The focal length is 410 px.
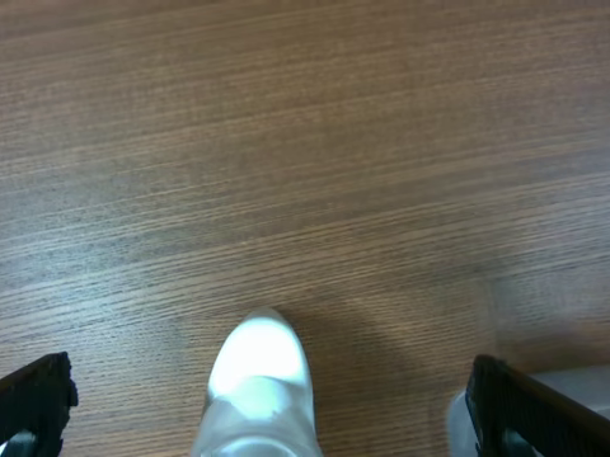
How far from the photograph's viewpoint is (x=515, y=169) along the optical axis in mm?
240

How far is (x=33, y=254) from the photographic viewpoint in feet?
0.700

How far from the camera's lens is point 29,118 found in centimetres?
22.7

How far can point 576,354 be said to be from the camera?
224mm

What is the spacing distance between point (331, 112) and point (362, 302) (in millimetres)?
109

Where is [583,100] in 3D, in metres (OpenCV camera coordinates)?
(0.161, -0.074, 0.251)

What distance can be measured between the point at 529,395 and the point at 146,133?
0.715 feet

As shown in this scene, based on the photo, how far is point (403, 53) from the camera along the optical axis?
0.249 metres

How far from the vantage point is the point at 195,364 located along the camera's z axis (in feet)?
0.688

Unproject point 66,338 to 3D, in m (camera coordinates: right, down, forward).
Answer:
(-0.126, 0.058, 0.207)

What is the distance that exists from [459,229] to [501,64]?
0.343 feet

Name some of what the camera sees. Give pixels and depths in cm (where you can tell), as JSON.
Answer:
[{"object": "bottle", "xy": [262, 387]}, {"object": "container", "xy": [590, 392], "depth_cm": 22.1}]

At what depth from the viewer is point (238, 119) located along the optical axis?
0.235 meters

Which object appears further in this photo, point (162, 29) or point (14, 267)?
point (162, 29)

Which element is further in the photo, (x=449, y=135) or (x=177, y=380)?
(x=449, y=135)

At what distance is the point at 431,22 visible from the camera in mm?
254

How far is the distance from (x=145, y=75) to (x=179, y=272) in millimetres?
118
